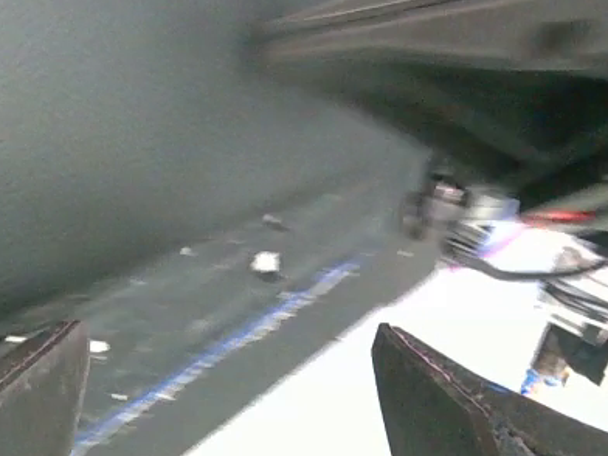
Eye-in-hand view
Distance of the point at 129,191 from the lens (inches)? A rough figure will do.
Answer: 8 inches.
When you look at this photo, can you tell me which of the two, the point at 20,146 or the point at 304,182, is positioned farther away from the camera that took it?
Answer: The point at 304,182.
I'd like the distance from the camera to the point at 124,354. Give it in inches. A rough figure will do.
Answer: 9 inches.
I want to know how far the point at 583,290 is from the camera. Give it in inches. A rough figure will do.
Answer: 28 inches.
